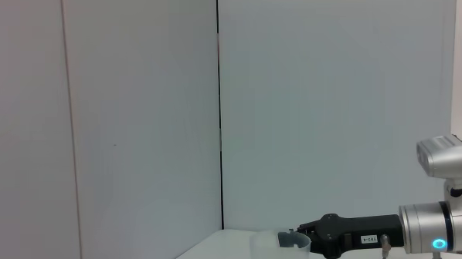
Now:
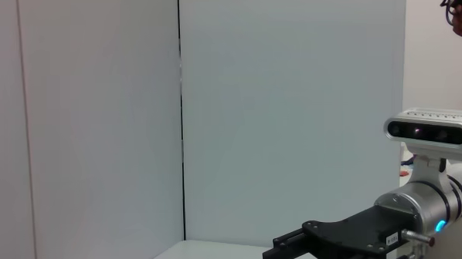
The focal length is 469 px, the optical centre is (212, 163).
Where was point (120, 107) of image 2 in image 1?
[160, 95]
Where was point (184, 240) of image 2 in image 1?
[222, 228]
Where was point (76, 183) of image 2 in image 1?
[118, 170]
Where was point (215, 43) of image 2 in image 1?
[253, 28]
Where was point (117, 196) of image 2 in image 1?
[157, 185]
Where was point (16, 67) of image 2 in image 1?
[60, 54]
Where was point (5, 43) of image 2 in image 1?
[49, 30]
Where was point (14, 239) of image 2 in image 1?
[60, 226]
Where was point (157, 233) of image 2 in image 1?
[195, 222]
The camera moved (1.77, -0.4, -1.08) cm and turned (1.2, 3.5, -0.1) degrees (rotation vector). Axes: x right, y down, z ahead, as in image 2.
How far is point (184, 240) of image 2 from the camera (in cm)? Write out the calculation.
In image 1: (222, 228)
Lens distortion: small
Without the rotation = (222, 228) rotated by (-1.2, -3.5, 0.1) degrees = (193, 238)
Shift in x = 193 − 184 = 9 px, too small to triangulate
Estimated depth ≈ 95.9 cm
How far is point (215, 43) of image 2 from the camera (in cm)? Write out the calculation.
In image 1: (253, 28)
Lens distortion: small
Without the rotation = (253, 28) rotated by (-1.2, -3.5, 0.1) degrees = (224, 39)
Shift in x = 224 − 215 = 9 px, too small to triangulate
Estimated depth ≈ 88.4 cm
